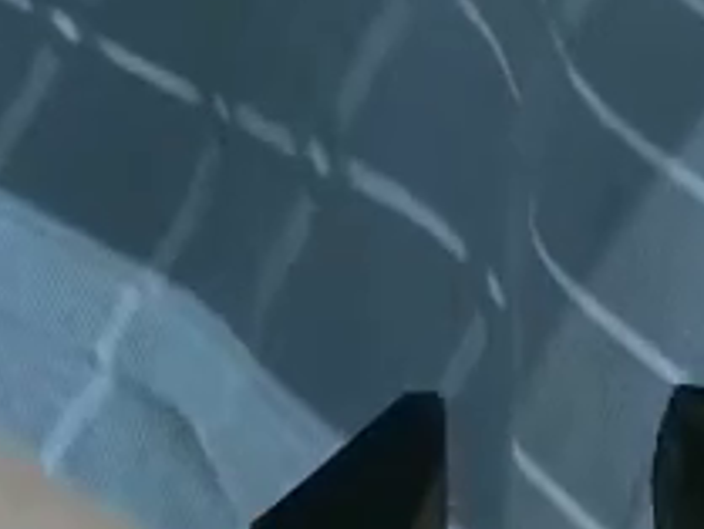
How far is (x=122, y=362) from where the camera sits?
192 millimetres

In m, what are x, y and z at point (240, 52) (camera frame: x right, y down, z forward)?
(-0.020, -0.038, 0.198)

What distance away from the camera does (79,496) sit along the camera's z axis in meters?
0.195

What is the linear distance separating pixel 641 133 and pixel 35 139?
11.3 cm

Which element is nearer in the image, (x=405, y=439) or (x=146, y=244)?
(x=405, y=439)

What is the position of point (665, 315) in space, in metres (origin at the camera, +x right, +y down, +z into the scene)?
(0.060, 0.010, 0.206)

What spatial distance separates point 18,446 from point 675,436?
0.133 meters

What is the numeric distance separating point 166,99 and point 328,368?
0.184 feet

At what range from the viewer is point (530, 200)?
0.668 feet

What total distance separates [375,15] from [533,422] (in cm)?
8.0

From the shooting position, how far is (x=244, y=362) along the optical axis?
0.193 metres

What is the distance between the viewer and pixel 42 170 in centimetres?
19.4

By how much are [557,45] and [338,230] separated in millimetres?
57

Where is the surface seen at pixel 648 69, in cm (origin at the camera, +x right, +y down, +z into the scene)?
(5.9, -3.8, 21.1)

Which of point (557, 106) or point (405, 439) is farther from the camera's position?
point (557, 106)

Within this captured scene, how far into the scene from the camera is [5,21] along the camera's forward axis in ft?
0.643

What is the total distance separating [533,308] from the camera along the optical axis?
202 mm

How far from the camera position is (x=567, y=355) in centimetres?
20.2

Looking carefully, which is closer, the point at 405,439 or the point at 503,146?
the point at 405,439

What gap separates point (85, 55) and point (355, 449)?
4.99 inches

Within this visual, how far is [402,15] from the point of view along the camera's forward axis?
0.653ft
